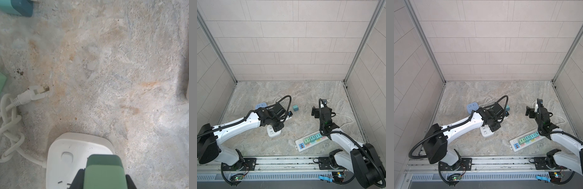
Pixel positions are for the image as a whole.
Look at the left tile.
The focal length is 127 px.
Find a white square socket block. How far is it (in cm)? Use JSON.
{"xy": [66, 169], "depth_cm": 18.1}
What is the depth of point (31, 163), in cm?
21.8
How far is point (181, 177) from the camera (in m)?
0.202
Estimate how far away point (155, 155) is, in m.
0.201
